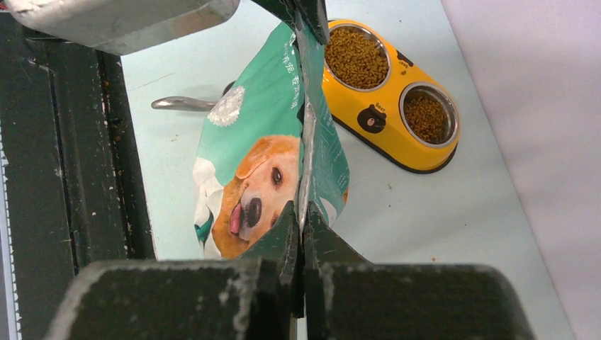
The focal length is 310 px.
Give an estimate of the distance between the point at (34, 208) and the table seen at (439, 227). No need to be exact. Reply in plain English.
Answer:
distance from the point at (34, 208) to the table seen at (439, 227) is roughly 63 cm
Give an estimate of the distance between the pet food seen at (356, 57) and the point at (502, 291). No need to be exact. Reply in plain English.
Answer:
distance from the pet food seen at (356, 57) to the point at (502, 291) is roughly 57 cm
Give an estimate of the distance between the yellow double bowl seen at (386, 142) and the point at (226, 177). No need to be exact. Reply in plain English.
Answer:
distance from the yellow double bowl seen at (386, 142) to the point at (226, 177) is roughly 37 cm
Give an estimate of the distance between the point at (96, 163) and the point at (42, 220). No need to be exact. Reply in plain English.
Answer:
distance from the point at (96, 163) to the point at (42, 220) is roughly 9 cm
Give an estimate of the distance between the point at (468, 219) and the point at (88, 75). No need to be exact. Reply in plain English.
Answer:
distance from the point at (468, 219) to the point at (88, 75) is roughly 70 cm
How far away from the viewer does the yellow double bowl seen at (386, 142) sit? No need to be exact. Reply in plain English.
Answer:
Looking through the camera, the yellow double bowl seen at (386, 142) is about 55 cm away.
